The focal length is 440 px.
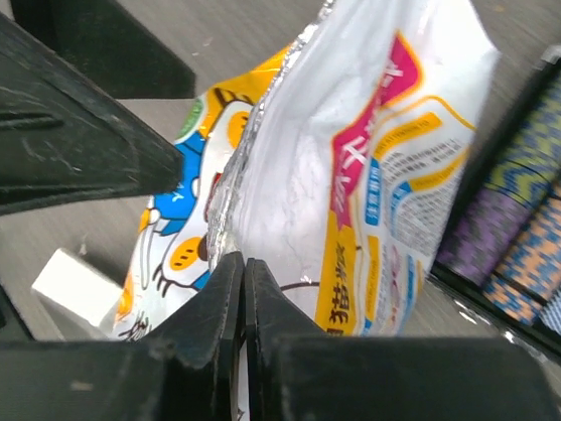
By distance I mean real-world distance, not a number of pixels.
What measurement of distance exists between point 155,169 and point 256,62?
0.33 metres

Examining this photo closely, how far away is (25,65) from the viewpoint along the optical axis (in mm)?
103

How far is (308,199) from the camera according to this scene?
16.7 centimetres

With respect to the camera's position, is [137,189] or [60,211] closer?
[137,189]

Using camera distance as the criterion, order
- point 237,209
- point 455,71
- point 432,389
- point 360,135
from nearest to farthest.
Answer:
point 432,389, point 237,209, point 360,135, point 455,71

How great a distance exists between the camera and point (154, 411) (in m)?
0.03

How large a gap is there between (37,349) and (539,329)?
376 millimetres

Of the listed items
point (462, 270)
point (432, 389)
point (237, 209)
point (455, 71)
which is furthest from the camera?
point (462, 270)

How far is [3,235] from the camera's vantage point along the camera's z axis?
0.45 m

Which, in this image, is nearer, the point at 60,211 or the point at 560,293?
the point at 560,293

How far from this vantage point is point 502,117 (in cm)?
38.0

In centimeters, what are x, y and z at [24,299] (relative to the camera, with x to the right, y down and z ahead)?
(-27.2, 9.5, 44.2)

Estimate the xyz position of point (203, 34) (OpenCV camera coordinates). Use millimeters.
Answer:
(-77, -176, 433)

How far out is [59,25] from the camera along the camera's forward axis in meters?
0.18

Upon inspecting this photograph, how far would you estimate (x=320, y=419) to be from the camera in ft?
0.10

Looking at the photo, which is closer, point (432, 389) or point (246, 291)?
point (432, 389)

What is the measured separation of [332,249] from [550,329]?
25.0 cm

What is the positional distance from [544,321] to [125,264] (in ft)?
1.20

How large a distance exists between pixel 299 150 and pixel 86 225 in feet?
1.13

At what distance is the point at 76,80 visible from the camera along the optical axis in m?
0.11

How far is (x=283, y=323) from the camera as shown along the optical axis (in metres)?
0.09

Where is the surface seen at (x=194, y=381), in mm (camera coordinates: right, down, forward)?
(-9, 17, 43)

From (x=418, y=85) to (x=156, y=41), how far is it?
0.399ft
